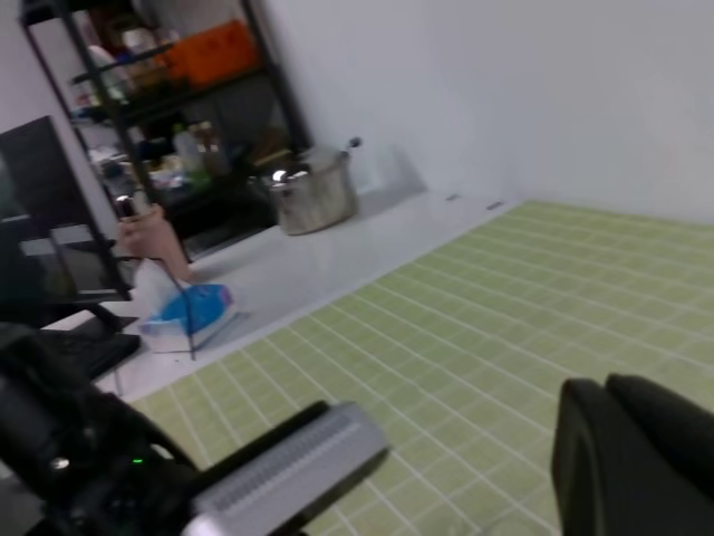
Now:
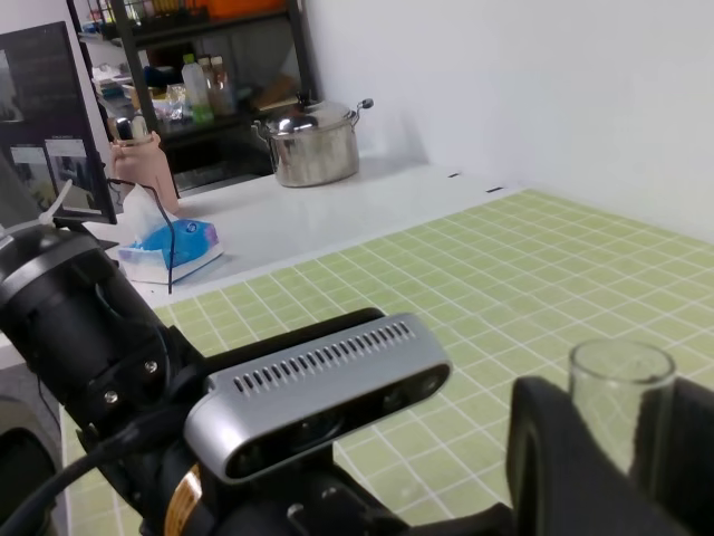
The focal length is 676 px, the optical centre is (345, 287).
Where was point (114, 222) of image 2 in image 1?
[129, 299]
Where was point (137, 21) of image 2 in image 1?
[123, 101]
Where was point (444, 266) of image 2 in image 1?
[456, 291]
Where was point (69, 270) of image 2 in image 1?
moved
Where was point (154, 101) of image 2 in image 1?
[153, 173]
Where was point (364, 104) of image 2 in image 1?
[352, 143]
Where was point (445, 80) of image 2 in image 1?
[428, 108]
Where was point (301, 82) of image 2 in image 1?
[289, 131]
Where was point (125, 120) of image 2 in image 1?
[126, 197]
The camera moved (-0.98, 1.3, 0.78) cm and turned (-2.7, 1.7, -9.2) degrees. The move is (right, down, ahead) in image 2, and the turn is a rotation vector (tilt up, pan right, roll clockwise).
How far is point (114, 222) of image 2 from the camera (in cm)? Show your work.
Match in image 1: (129, 299)
Lens distortion: small
With the camera's turn undone = (129, 299) rotated by (2.7, -1.7, 9.2) degrees = (110, 231)
Parallax in y = 231 - 222 = 9 px, too small to triangulate
Depth ≈ 119.5 cm
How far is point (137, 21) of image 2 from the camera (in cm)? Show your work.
Match in image 1: (123, 101)
Lens distortion: small
With the camera's turn undone = (123, 101) rotated by (2.7, -1.7, 9.2) degrees = (133, 29)
Parallax in y = 29 - 21 = 8 px, too small to triangulate
Depth ≈ 184.9 cm
